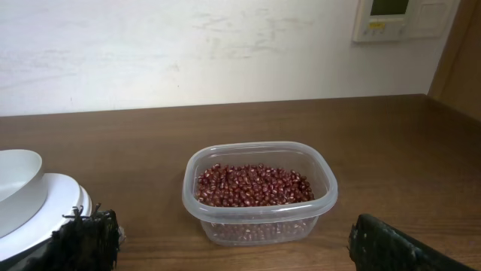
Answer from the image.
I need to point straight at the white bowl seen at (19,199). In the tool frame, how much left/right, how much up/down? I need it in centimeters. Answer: It's 21.9 cm left and 8.7 cm down in the gripper's frame.
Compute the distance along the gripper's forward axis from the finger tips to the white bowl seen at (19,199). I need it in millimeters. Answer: 119 mm forward.
